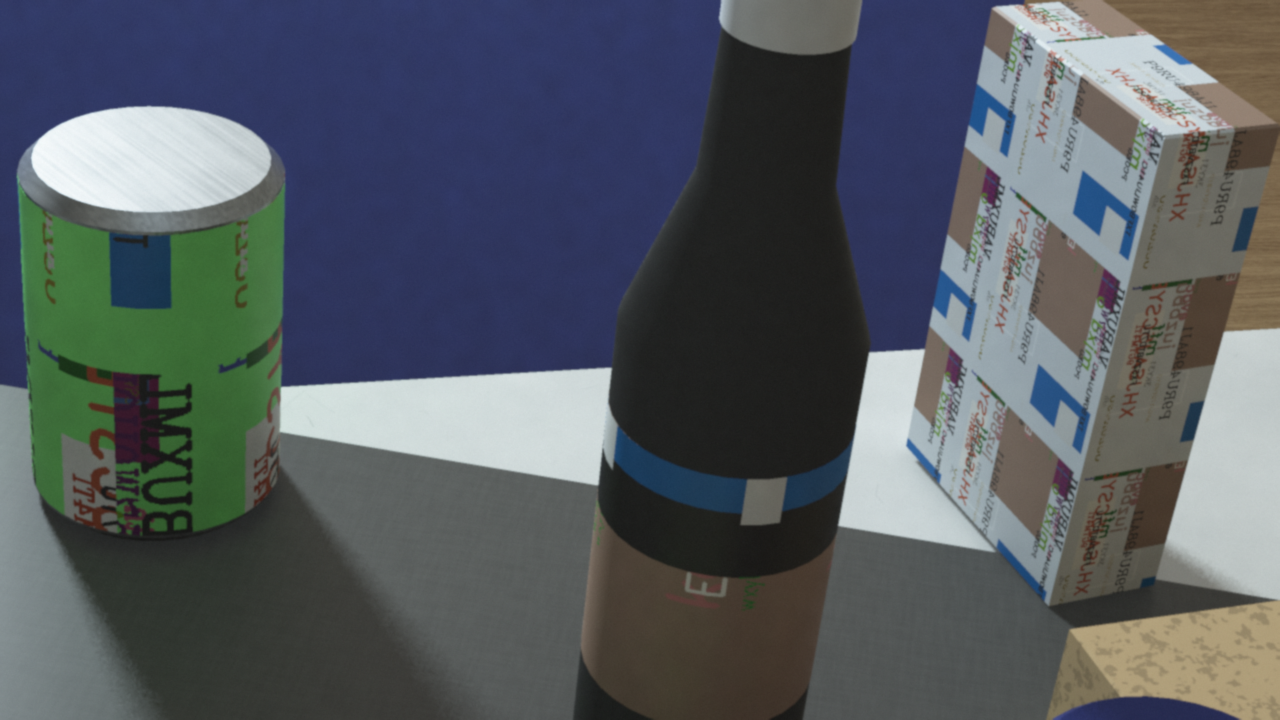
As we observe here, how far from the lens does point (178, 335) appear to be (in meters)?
0.612

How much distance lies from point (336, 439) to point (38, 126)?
357mm

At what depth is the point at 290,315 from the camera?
108.1 centimetres

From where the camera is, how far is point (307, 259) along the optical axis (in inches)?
42.01

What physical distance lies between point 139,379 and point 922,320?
642 millimetres

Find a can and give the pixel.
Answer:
[153, 319]

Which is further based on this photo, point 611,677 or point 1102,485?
point 1102,485

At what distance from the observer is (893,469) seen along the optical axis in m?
0.729

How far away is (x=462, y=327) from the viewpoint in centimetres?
111.1

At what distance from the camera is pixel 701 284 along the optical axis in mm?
491

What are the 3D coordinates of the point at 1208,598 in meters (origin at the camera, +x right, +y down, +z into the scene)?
(0.176, 0.074, 0.680)

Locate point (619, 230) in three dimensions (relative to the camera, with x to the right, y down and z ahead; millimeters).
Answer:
(-10, -65, 1106)

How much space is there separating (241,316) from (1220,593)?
311 millimetres

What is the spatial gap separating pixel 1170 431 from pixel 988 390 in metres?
0.061

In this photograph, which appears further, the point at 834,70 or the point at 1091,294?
the point at 1091,294

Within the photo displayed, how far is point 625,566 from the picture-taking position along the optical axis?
0.530 meters

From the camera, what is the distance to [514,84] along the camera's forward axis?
104.7 cm

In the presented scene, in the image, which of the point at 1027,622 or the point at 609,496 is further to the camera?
the point at 1027,622
